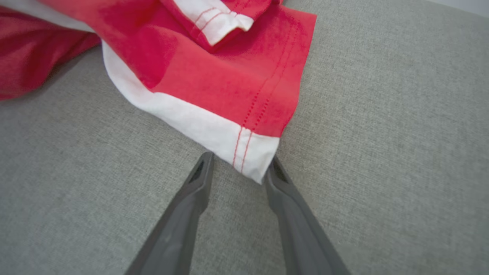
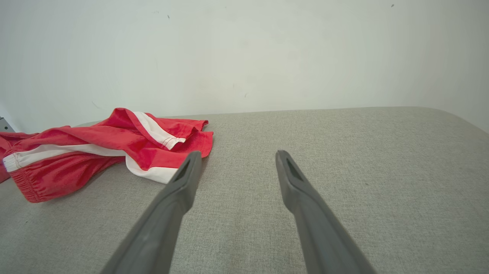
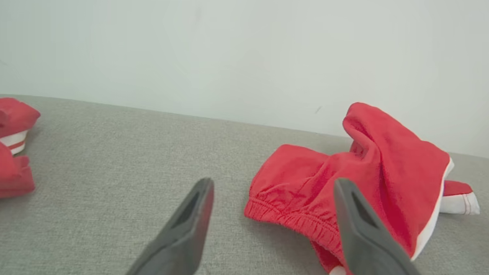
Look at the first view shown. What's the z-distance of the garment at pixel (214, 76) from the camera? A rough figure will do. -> 4 inches
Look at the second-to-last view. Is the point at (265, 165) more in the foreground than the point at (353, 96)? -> yes
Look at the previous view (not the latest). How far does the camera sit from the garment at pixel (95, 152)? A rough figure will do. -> 11 inches
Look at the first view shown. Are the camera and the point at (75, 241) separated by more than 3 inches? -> yes
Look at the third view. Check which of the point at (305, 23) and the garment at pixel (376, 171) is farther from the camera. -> the point at (305, 23)
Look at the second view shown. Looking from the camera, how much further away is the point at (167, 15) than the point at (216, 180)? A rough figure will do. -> 10 inches
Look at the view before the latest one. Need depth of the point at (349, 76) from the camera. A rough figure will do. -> 20 inches
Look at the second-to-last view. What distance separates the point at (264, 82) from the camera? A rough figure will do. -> 22 inches
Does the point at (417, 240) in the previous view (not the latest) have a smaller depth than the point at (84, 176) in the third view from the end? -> no
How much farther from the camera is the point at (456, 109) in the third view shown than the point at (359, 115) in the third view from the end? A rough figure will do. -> 23 inches
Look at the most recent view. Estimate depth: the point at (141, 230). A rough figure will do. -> 9 inches
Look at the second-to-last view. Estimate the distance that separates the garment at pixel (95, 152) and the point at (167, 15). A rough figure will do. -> 16 inches
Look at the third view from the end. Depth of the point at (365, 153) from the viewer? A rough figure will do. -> 4 inches
